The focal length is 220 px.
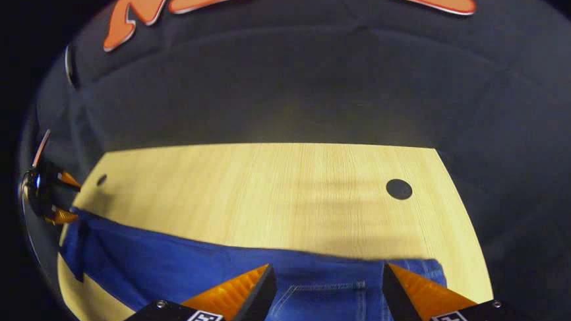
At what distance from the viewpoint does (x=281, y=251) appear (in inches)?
10.60

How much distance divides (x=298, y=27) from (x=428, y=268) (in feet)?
1.46

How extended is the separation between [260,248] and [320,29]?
1.229 feet

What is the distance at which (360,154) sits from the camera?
1.353ft

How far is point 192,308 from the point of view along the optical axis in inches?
2.78

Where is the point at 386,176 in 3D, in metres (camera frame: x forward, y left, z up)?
(0.360, -0.188, -0.031)

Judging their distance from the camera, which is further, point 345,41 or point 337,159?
point 337,159

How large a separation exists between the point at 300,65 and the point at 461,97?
315 mm

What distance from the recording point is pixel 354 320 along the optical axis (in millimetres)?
173

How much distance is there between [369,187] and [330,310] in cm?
23.8

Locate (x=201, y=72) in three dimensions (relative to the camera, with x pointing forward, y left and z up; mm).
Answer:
(332, 159, 182)

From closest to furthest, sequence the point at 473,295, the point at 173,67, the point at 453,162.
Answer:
1. the point at 473,295
2. the point at 173,67
3. the point at 453,162

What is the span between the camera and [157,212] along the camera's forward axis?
13.42 inches

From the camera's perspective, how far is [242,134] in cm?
45.1

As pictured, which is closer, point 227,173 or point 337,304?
point 337,304

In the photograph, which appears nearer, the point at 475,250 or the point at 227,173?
the point at 475,250

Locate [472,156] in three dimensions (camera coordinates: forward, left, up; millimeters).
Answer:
(397, -486, 30)

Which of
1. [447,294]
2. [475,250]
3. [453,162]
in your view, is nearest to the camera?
[447,294]

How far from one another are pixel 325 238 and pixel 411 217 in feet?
0.48

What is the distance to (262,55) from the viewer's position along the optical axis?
30.5 centimetres

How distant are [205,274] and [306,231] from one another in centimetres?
17.2

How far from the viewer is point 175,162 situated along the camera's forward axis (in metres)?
0.45

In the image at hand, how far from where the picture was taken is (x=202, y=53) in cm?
30.1
